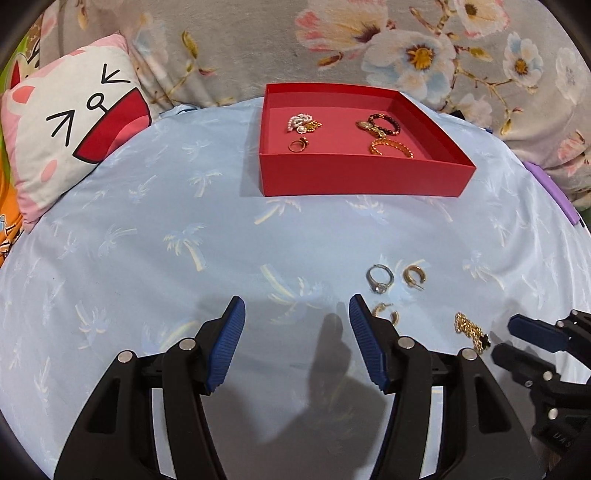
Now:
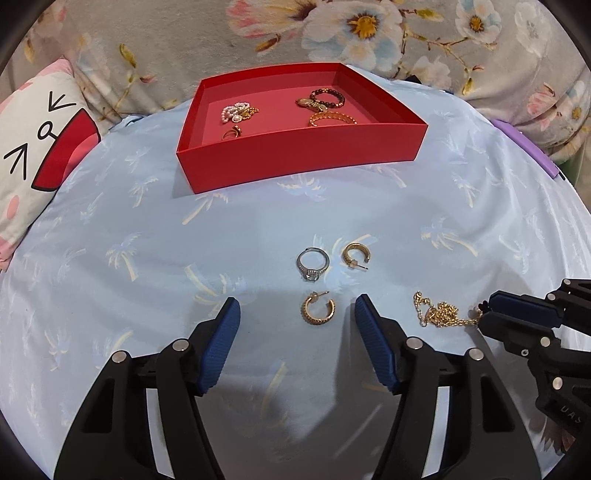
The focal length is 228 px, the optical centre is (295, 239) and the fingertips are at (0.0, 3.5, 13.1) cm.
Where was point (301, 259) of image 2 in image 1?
[371, 273]
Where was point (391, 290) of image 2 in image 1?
[439, 308]
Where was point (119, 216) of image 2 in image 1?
[178, 203]
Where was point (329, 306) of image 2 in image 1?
[393, 316]
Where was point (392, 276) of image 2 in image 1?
[440, 298]
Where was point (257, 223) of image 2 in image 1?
[330, 235]
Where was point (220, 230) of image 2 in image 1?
[295, 236]
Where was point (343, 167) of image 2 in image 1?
[401, 195]
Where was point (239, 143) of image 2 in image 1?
[313, 157]
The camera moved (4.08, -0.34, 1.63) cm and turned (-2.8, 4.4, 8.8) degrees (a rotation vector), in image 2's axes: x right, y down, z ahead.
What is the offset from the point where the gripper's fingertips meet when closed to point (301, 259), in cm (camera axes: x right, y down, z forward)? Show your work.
In image 1: (371, 273)
Lens distortion: small
With the camera's turn undone = (371, 273) rotated by (2.8, -4.4, -8.8) degrees = (355, 251)
Shift in x = 355 − 301 = 54 px
Pixels from centre = 355 − 295 = 60 px
Depth = (focal length × move right − pixels from centre × move ahead) / shift = (228 × 4.08 − 60 × 1.63) / 54 = (930.24 − 97.8) / 54 = 832.44 / 54 = 15.4 cm
Right of the camera = (x − centre x) × depth / focal length = (301 − 295) × 15.4 / 228 = 0.4 cm
Down from the camera = (y − centre y) × depth / focal length = (259 − 239) × 15.4 / 228 = 1.4 cm
Offset = (right, down, depth) − fingertips = (0.4, 1.4, 15.4) − (0.0, 3.5, 13.1) = (0.4, -2.1, 2.3) cm
Is that point where the fingertips would close? no
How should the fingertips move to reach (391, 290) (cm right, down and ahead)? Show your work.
In image 1: (439, 308)
Lens distortion: too large to triangulate
Depth by eye ≈ 12.9 cm
Right of the camera ≈ 5.9 cm
Down from the camera ≈ 3.1 cm
Offset = (right, down, depth) − fingertips = (5.9, 3.1, 12.9) − (0.0, 3.5, 13.1) = (5.9, -0.4, -0.2) cm
Is that point where the fingertips would close? no
